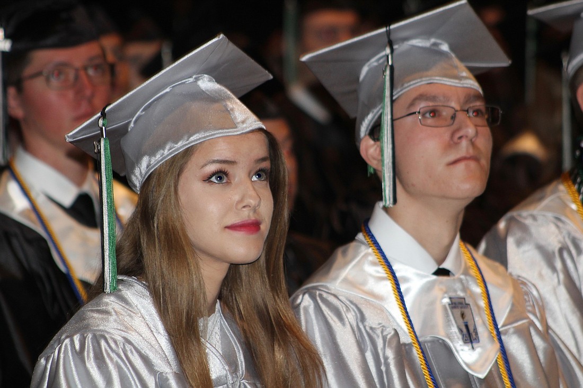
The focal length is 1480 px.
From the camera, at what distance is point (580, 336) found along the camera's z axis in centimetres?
531

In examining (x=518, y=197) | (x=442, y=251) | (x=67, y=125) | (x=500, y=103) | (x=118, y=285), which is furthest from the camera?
(x=500, y=103)

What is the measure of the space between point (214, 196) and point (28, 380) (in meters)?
1.69

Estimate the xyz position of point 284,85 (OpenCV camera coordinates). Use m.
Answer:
(-0.05, -0.77, 10.44)

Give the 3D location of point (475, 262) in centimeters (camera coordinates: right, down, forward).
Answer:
(64, 24, 518)

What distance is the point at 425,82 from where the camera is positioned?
4980 millimetres

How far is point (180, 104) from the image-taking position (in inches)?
166

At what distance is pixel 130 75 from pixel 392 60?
5.00m

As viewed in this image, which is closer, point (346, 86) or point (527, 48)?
point (346, 86)

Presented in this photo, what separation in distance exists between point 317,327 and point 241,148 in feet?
2.47

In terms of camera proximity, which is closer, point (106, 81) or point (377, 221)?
point (377, 221)

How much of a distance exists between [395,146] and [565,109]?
95.9 inches

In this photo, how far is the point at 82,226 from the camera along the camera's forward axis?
6.29m

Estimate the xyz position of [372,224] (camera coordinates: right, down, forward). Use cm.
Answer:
(28, 11, 516)

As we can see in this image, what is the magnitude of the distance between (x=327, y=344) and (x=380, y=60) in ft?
3.84

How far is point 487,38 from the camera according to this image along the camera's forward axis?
5.25 m

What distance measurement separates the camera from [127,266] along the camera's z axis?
14.2ft

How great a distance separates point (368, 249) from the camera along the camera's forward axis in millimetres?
4996

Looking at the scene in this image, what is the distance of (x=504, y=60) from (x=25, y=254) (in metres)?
2.01

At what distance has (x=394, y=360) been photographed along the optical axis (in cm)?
454

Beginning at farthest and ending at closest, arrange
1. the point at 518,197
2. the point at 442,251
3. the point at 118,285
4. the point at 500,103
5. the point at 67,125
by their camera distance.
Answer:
the point at 500,103 > the point at 518,197 > the point at 67,125 > the point at 442,251 > the point at 118,285

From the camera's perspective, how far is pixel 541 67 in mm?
11687

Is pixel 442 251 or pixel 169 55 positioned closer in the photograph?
pixel 442 251
